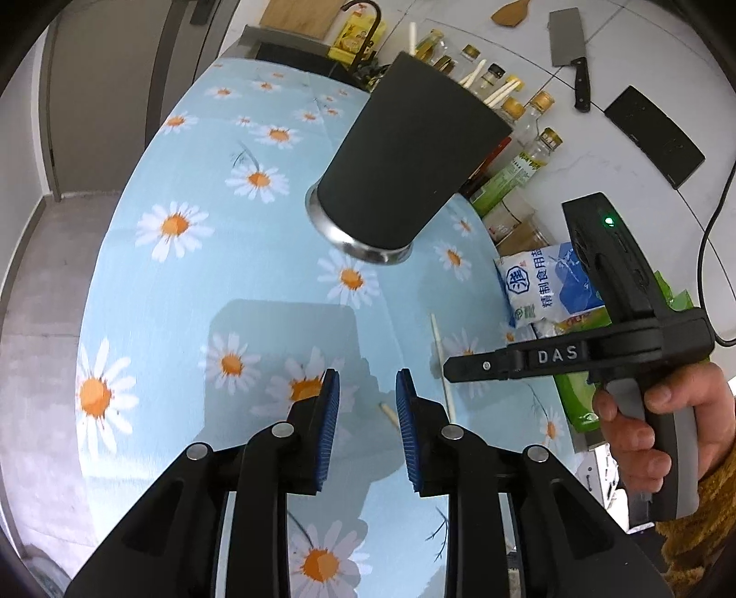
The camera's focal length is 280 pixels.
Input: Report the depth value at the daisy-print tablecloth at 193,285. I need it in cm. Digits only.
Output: 15.8
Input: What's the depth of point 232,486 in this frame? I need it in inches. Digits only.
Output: 2.4
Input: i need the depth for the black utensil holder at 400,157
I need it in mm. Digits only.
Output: 176
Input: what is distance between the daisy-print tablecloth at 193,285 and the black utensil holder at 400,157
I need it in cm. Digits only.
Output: 16.3
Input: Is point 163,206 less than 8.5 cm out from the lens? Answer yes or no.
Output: no
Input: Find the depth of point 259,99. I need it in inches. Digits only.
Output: 12.7
